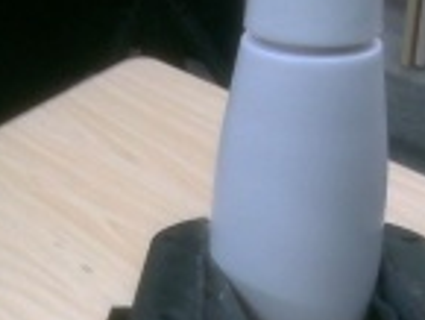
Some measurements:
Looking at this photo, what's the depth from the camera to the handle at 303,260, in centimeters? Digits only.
8.5
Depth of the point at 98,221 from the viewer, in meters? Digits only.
0.417
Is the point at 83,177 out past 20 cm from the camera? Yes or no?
yes
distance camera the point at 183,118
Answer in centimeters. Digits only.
50.2
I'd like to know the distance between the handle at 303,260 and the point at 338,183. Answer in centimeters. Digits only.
1.1
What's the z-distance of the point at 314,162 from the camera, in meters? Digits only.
0.082
